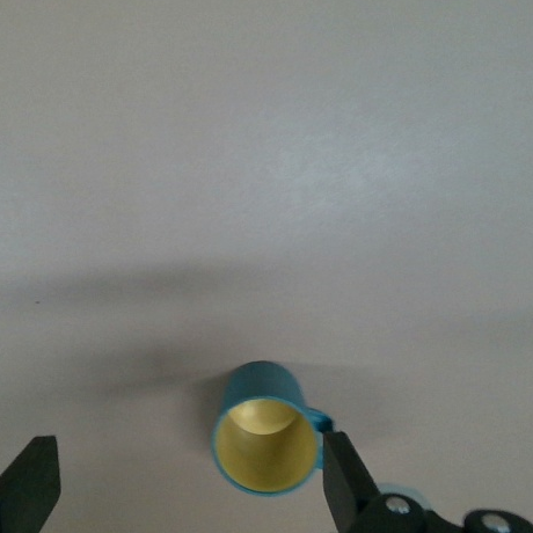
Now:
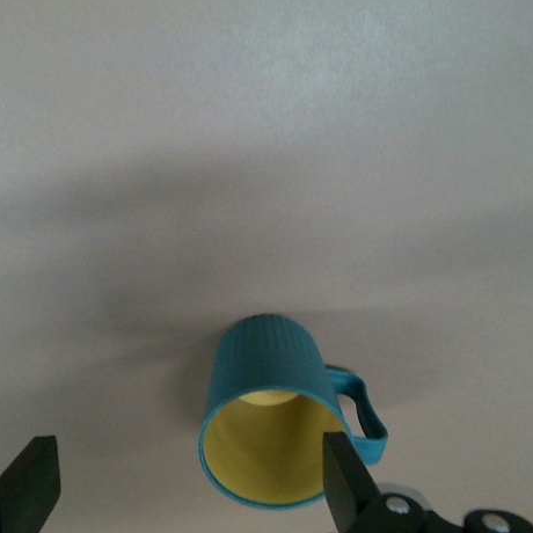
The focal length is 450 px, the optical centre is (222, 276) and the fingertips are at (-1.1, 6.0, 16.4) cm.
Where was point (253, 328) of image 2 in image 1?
[255, 367]
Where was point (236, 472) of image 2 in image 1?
[237, 463]
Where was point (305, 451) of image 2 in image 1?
[291, 455]
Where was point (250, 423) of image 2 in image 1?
[249, 434]
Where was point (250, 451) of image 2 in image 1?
[248, 451]
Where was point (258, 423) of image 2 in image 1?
[257, 431]
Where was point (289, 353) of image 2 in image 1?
[283, 385]
